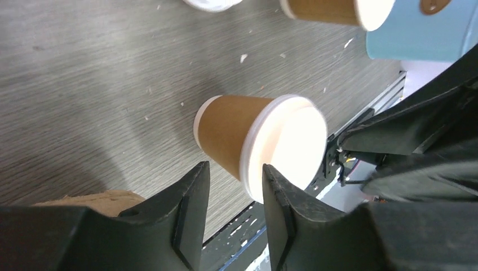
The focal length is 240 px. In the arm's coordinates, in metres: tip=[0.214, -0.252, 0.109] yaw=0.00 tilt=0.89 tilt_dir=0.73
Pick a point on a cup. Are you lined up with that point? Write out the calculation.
Cup: pixel (254, 131)
Going straight down, the gripper lands at: (162, 131)
Gap right in the picture: about 0.024 m
Gap up in the picture: about 0.016 m
Picture right, in the arm's axes = (cos(yaw), sin(yaw)) = (cos(0.00), sin(0.00)) = (1.000, 0.000)
Picture up, in the arm's axes = (-sin(yaw), cos(yaw)) = (0.000, 1.000)
Move = gap right * picture right + gap up * picture up = 0.024 * (1.000, 0.000) + 0.016 * (0.000, 1.000) = (0.024, 0.016) m
Target = tip + move = (0.214, -0.252) + (0.024, 0.016) = (0.238, -0.236) m
Length of the move = sqrt(0.024^2 + 0.016^2) = 0.029 m
Lined up (within 0.02 m)? 0.029 >= 0.02, so no
